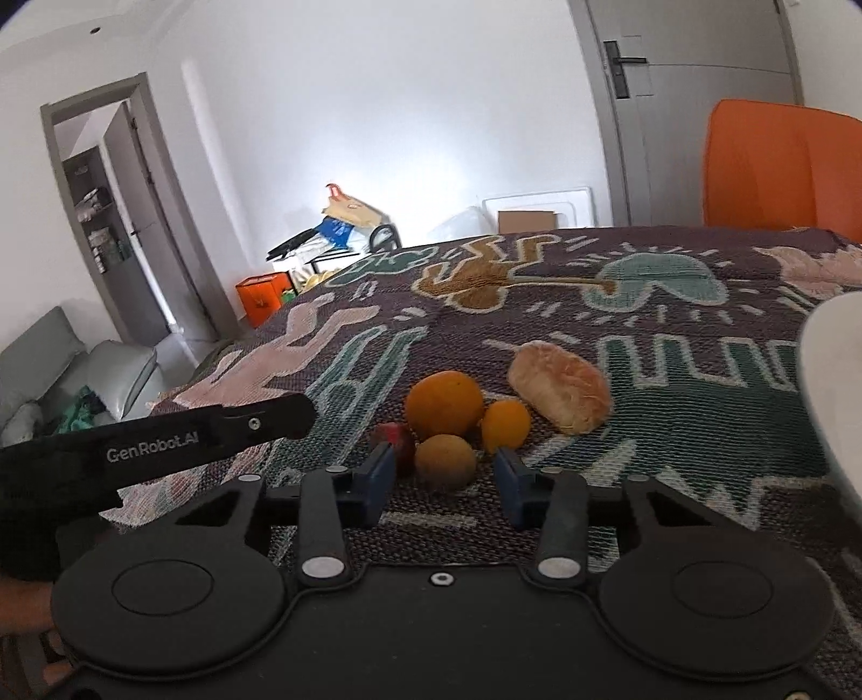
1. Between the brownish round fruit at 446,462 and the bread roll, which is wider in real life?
bread roll
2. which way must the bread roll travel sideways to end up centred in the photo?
left
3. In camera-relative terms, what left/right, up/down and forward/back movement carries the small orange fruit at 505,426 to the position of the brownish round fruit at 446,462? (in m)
left 0.027, down 0.014, back 0.012
